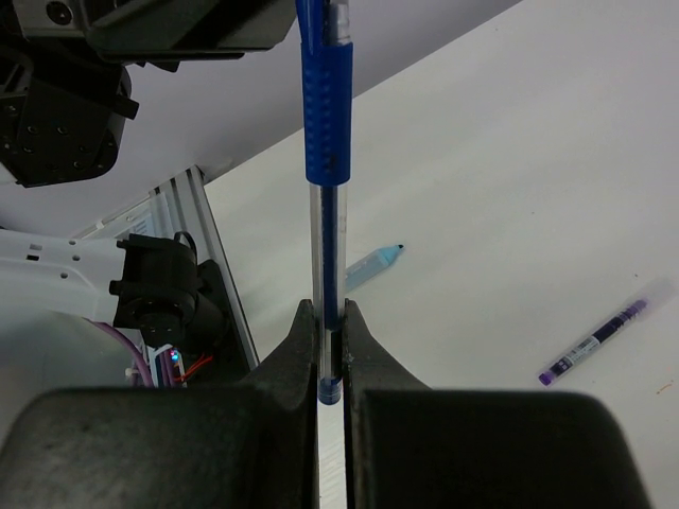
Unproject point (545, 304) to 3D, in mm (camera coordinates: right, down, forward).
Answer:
(193, 46, 382)

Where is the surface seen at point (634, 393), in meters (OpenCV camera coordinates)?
(0.236, 0.110, 0.325)

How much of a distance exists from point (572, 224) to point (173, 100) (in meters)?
0.538

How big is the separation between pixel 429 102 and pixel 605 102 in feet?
0.694

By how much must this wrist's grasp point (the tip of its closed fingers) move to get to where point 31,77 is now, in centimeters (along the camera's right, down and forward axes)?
(-14.3, -10.5, 4.5)

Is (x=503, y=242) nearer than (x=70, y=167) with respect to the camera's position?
No

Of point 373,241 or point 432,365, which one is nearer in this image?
point 432,365

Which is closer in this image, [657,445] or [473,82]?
[657,445]

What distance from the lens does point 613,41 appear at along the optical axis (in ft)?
1.723

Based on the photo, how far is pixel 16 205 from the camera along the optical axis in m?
0.607

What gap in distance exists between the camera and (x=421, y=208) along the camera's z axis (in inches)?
19.10

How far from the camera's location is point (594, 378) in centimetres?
33.9

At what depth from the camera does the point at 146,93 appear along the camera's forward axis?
570 millimetres

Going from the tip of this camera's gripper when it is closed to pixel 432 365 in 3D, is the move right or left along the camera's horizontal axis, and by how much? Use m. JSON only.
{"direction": "right", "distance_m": 0.091}

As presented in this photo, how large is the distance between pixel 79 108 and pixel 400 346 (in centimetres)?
32.2

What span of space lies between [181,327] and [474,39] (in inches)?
22.49

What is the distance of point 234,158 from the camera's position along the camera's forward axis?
2.286 feet

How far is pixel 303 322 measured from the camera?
123 mm

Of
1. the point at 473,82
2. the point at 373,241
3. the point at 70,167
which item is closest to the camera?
the point at 70,167

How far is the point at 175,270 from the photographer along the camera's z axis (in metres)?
0.385

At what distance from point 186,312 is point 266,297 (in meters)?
0.117

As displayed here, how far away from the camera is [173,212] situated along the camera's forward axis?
62.9 centimetres

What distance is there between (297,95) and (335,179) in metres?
0.616

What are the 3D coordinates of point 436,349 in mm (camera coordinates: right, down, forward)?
(94, 89, 394)

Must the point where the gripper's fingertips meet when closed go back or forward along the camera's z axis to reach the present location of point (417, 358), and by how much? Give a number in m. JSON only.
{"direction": "forward", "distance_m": 0.246}

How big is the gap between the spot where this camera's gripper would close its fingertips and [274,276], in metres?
0.362

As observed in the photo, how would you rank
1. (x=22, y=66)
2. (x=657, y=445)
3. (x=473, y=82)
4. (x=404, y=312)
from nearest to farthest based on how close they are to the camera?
1. (x=22, y=66)
2. (x=657, y=445)
3. (x=404, y=312)
4. (x=473, y=82)
